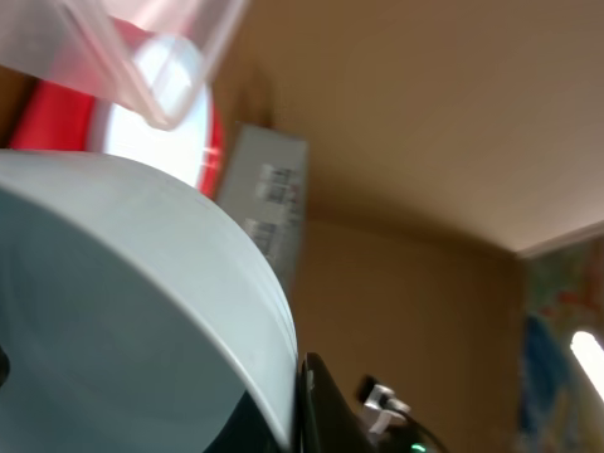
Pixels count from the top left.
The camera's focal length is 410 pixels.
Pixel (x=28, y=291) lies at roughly 12.3 cm from the camera.
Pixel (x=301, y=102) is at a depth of 70.1 cm.
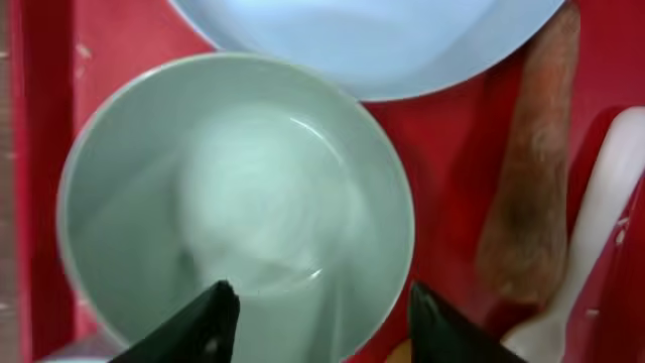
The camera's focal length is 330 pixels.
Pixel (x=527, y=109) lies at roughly 13.5 cm from the camera.
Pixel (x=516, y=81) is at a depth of 14.9 cm.
